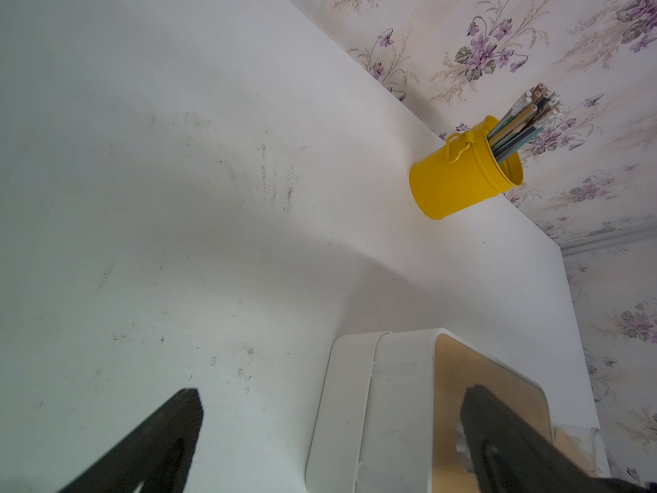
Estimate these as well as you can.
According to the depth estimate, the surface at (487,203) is 557 millimetres from the camera.
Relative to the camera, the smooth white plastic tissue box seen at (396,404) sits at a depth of 179 millimetres.
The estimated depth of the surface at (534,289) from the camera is 582 millimetres.
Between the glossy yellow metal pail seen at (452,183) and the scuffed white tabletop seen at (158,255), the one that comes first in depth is the scuffed white tabletop.
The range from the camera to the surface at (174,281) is 203 millimetres.
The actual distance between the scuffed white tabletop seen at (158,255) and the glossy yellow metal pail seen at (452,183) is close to 338 millimetres.
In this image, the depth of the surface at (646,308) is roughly 669 millimetres.
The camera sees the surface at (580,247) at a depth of 799 millimetres.
